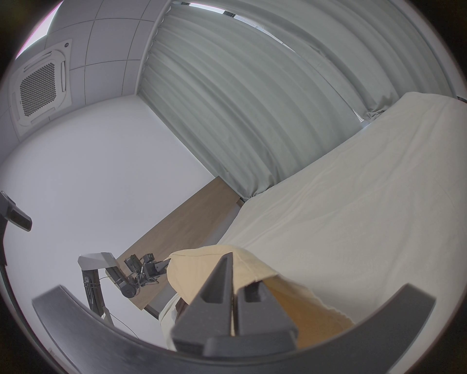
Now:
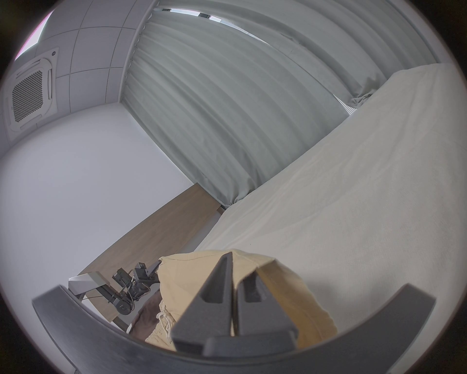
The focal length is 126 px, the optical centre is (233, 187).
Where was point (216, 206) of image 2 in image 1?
[236, 198]
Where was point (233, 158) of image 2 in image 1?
[257, 156]
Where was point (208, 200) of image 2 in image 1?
[229, 193]
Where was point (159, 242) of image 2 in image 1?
[188, 231]
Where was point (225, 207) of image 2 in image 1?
[244, 200]
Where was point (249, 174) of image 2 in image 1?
[270, 171]
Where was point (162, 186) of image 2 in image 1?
[186, 179]
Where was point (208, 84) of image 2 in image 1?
[237, 85]
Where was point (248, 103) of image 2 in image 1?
[275, 107]
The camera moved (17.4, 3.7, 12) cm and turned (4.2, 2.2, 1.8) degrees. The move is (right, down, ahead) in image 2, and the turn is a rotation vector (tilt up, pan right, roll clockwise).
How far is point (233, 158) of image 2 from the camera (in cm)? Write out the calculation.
In image 1: (257, 156)
Lens distortion: small
Without the rotation = (257, 156) rotated by (-4.2, -2.2, -1.8) degrees = (251, 165)
Parallax in x = 251 − 233 = 18 px
Pixels from centre = 251 − 233 = 18 px
Depth = (focal length × move right − pixels from centre × move ahead) ÷ parallax = (126 × 17.4 − 18 × 12) ÷ 18 = (2192.4 − 216) ÷ 18 = 1976.4 ÷ 18 = 109.8 cm
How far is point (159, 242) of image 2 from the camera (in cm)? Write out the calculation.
In image 1: (188, 231)
Lens distortion: too large to triangulate
Depth ≈ 89.7 cm
